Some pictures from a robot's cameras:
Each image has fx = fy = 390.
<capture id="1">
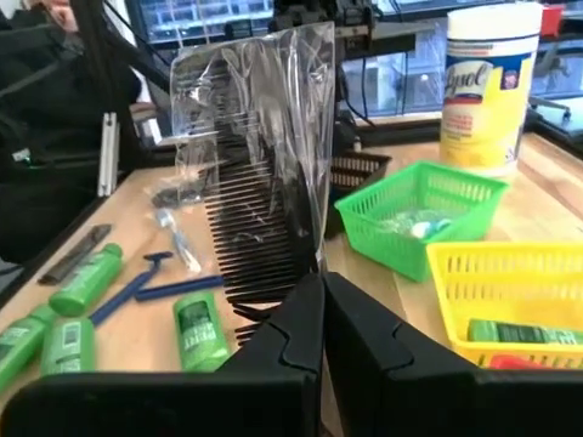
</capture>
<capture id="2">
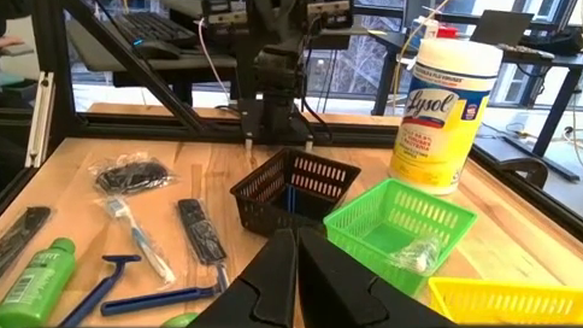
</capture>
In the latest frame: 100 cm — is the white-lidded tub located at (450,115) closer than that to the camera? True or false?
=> True.
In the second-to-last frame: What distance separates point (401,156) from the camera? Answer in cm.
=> 64.9 cm.
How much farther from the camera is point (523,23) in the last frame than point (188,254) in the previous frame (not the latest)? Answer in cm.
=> 213.8 cm.
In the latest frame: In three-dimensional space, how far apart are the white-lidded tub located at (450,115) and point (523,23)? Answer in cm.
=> 252.7 cm.
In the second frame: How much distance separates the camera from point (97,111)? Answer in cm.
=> 69.3 cm.
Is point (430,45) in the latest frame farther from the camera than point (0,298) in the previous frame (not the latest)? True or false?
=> True.
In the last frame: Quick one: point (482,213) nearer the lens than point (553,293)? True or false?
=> False.
